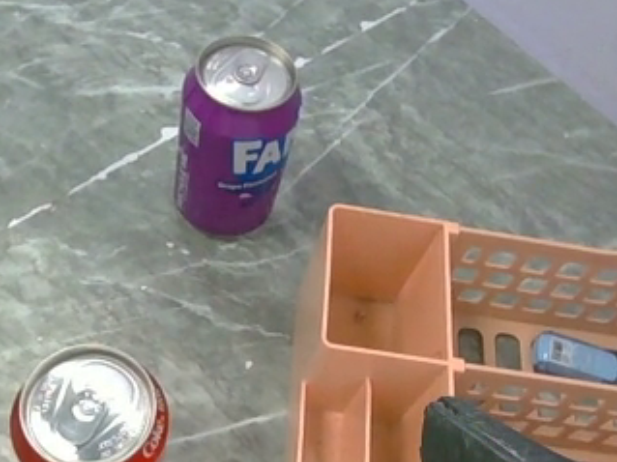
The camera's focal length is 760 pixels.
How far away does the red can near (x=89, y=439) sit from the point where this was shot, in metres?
0.282 m

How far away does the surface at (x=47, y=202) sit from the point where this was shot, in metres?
0.473 m

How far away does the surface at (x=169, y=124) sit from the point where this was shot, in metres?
0.529 m

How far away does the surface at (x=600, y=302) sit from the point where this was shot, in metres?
0.465 m

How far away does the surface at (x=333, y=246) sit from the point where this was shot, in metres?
0.432 m

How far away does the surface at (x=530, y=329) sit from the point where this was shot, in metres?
0.488 m

